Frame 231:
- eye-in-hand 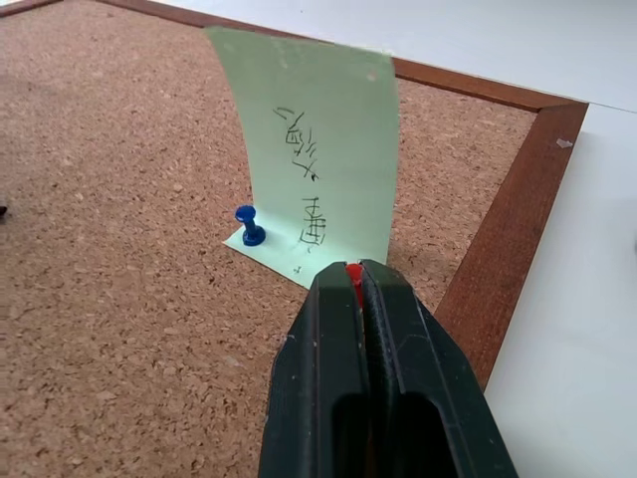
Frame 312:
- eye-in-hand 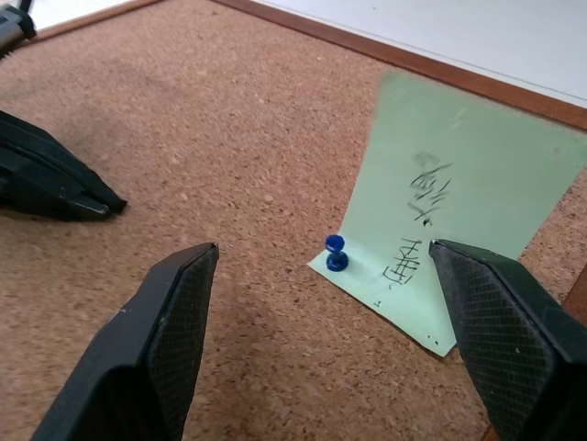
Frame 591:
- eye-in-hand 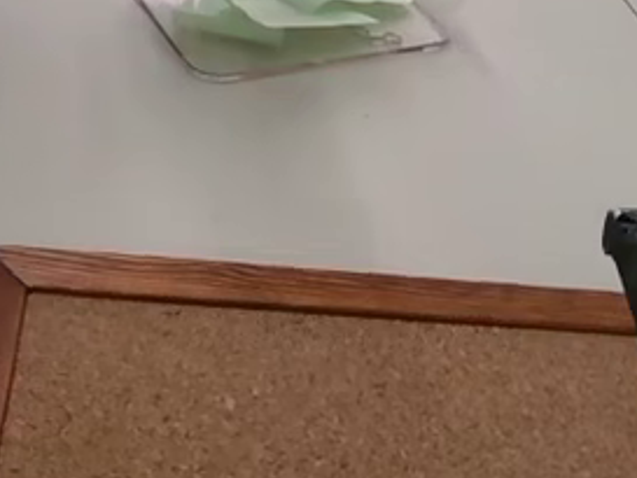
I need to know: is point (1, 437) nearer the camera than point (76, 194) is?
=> yes
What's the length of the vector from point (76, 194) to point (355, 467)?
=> about 5.6 inches
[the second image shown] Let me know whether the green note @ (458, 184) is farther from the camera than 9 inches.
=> no
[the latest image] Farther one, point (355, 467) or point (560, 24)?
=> point (560, 24)
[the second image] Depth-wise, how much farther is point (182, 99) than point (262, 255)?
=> about 2.9 inches
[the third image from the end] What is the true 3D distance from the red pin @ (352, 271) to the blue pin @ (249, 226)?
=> about 1.6 inches
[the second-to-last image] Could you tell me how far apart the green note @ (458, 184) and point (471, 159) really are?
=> about 0.3 inches
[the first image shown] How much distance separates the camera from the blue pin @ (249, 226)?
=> about 4.8 inches
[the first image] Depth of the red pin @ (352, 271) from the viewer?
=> about 3.7 inches
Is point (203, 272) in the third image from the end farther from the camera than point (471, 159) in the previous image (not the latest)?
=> yes
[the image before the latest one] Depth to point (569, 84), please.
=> about 8.5 inches
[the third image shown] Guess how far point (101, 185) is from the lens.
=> about 13.0 inches
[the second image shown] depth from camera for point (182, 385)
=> about 2.8 inches
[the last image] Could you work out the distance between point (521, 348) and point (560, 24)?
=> about 10.3 inches
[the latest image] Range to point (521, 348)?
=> about 11.8 inches
